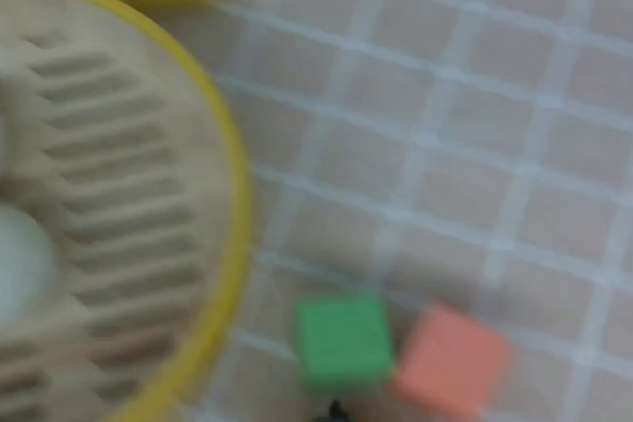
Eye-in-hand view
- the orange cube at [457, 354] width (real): 4 centimeters
